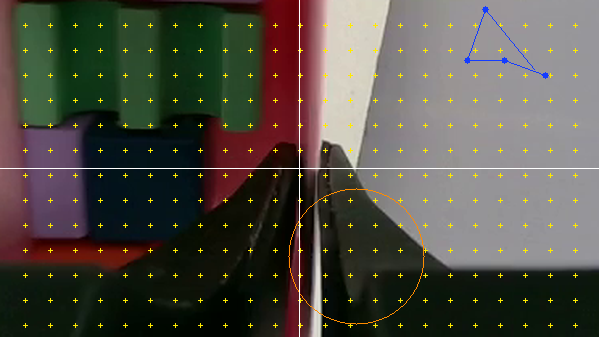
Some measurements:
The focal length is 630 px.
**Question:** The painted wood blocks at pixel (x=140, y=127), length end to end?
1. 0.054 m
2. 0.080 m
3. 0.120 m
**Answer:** 1

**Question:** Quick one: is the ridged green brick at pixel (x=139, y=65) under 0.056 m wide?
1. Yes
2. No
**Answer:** 1

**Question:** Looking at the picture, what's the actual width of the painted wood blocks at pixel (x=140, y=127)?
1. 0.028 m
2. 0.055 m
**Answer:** 1

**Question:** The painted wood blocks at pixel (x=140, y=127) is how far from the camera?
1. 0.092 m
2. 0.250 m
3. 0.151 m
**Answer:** 3

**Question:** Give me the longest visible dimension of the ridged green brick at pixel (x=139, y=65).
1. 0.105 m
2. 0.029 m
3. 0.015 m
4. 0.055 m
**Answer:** 4

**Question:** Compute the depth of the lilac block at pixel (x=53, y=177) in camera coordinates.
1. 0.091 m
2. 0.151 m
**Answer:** 2

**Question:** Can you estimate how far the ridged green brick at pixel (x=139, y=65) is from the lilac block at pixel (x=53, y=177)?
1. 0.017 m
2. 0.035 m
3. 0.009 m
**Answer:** 2

